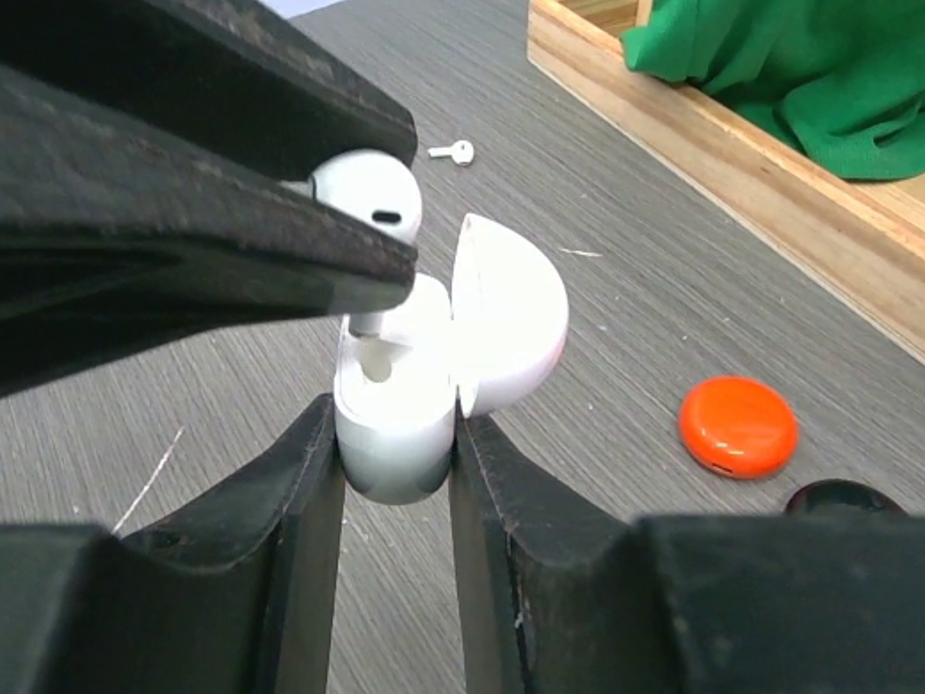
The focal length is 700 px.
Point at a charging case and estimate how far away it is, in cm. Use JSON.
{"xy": [477, 347], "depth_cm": 11.0}
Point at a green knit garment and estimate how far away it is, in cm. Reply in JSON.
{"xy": [826, 13], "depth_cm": 40.8}
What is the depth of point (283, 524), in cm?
8.2
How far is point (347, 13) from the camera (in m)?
0.673
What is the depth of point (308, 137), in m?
0.096
